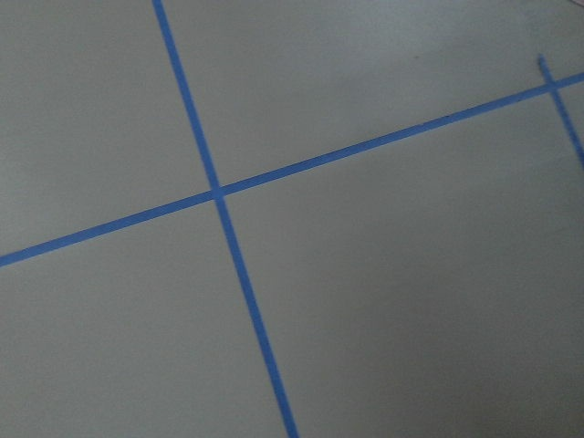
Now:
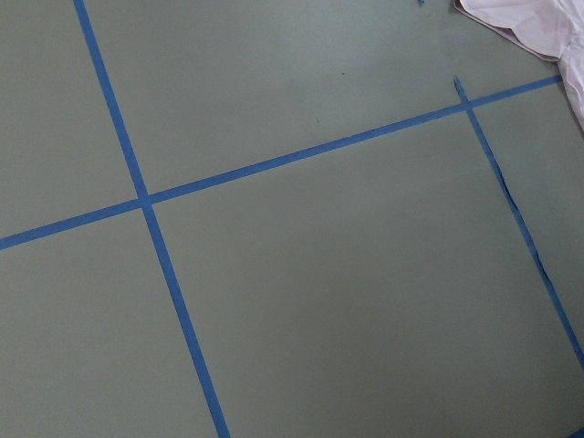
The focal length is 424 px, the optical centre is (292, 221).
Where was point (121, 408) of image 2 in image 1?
[197, 390]
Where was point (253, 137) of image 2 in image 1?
[321, 127]
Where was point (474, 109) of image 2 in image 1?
[560, 90]
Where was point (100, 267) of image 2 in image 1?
[176, 257]
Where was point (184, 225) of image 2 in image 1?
[254, 217]
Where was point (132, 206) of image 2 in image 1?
[205, 198]
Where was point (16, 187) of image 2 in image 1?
[99, 180]
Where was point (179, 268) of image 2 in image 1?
[249, 259]
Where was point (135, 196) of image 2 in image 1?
[208, 188]
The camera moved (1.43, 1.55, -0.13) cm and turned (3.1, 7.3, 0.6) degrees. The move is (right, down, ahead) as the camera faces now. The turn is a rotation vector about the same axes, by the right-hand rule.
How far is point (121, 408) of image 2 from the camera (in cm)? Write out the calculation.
Match in image 1: (197, 390)
Lens distortion: small
Corrected for the turn = (197, 390) rotated by (-3.1, -7.3, -0.6) degrees = (137, 426)
Parallax in y = 426 - 408 = 18 px
Pixels from centre = 426 - 221 = 205 px
Depth = (focal length * move down - pixels from centre * move ahead) / parallax = (424 * 1.55 - 205 * (-0.13)) / 18 = (657.2 - (-26.65)) / 18 = 683.85 / 18 = 38.0 cm
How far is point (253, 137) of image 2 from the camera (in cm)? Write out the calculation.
Match in image 1: (321, 127)
Lens distortion: small
Corrected for the turn = (321, 127) rotated by (-3.1, -7.3, -0.6) degrees = (266, 151)
Parallax in y = 151 - 137 = 14 px
Pixels from centre = 151 - 221 = -70 px
Depth = (focal length * move down - pixels from centre * move ahead) / parallax = (424 * 1.55 - (-70) * (-0.13)) / 14 = (657.2 - 9.1) / 14 = 648.1 / 14 = 46.3 cm
